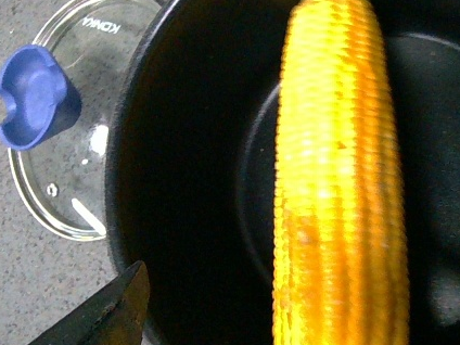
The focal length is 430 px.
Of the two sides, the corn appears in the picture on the right.
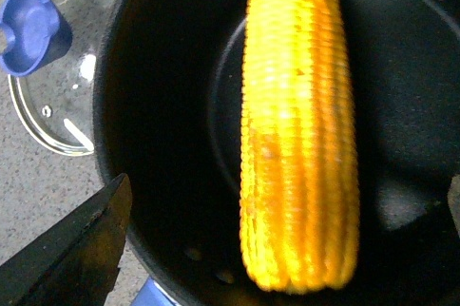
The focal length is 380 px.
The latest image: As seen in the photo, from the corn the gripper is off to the left.
